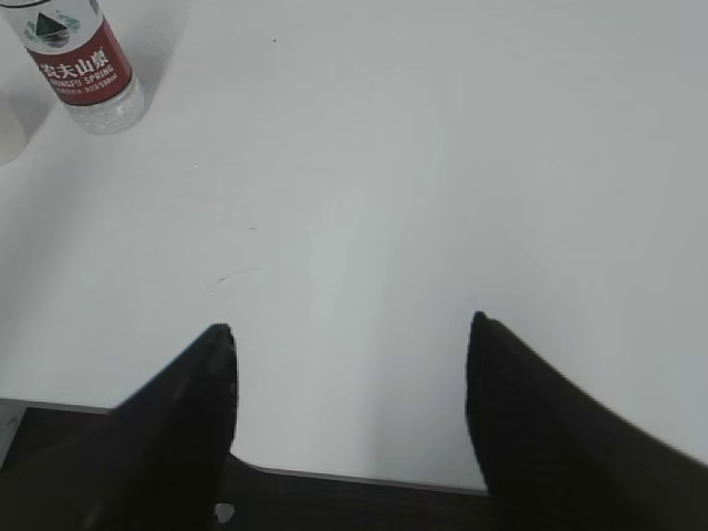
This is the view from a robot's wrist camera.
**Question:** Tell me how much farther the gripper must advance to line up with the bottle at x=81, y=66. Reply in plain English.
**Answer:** Approx. 33 centimetres.

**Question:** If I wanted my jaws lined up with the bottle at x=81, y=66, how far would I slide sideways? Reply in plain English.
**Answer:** Roughly 19 centimetres to the left.

